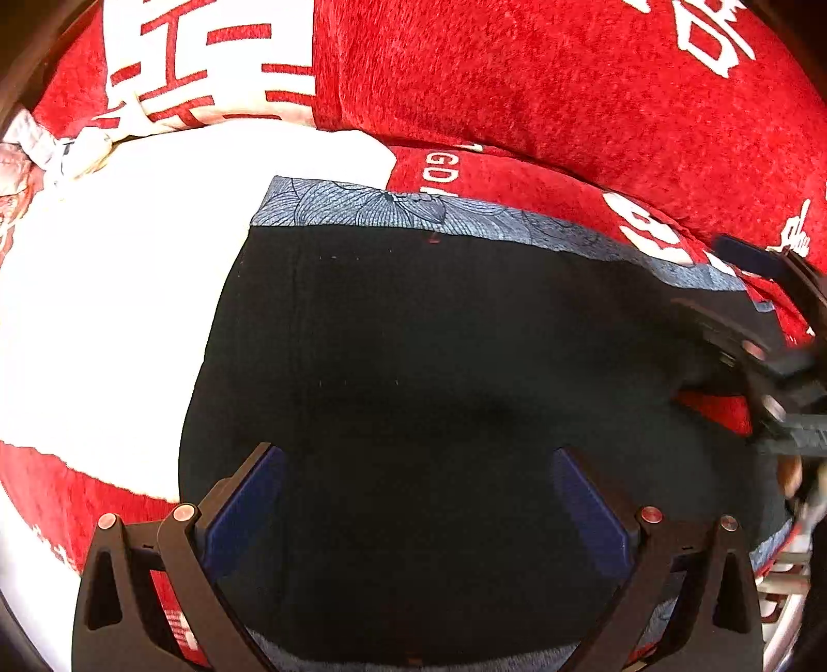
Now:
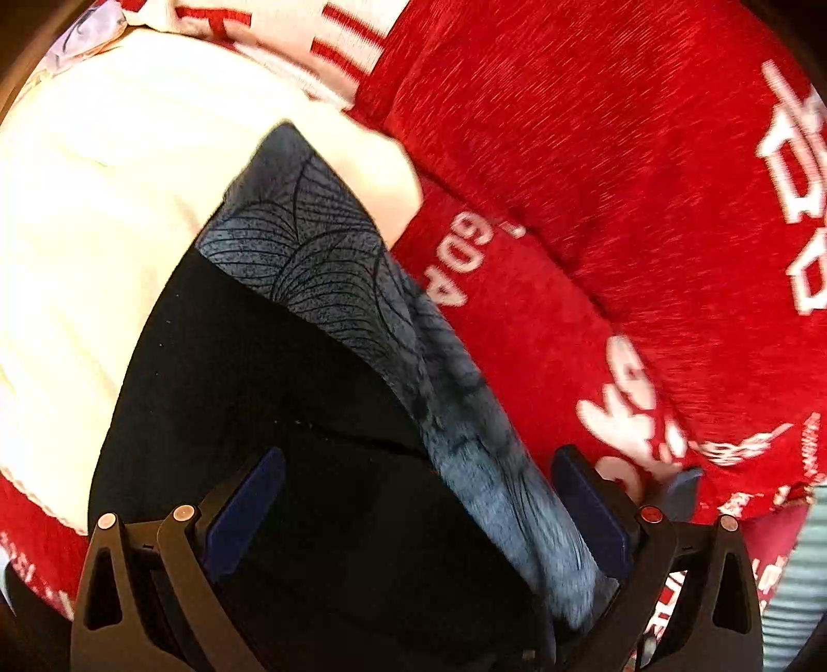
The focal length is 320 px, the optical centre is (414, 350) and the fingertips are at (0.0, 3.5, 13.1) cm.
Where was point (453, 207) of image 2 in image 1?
[422, 152]
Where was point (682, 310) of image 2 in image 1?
[627, 127]
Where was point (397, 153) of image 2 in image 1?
[363, 134]
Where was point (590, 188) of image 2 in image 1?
[495, 81]
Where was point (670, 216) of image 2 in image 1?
[557, 64]
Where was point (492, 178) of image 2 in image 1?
[434, 117]
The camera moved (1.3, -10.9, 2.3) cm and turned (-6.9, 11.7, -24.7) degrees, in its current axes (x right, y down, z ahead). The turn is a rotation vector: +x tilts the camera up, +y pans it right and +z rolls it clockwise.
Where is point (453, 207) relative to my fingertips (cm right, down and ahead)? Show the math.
Same point in image 1: (422, 152)
Lens distortion: too large to triangulate
Depth by eye: about 23.5 cm
Right of the camera: about 3.1 cm
Down from the camera: about -11.4 cm
From the fingertips = (right, down, depth) - fingertips = (3.1, -11.4, 23.5) - (0.0, 3.5, 13.1) = (3.1, -14.9, 10.4) cm
If I closed now, would that point be between the fingertips? no
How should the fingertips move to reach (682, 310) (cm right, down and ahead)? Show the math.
Same point in image 1: (627, 127)
Lens distortion: too large to triangulate
Depth by eye: about 20.2 cm
Right of the camera: about 23.1 cm
Down from the camera: about -3.5 cm
From the fingertips = (right, down, depth) - fingertips = (23.1, -3.5, 20.2) - (0.0, 3.5, 13.1) = (23.1, -7.0, 7.1) cm
If I closed now, would that point be between the fingertips? no
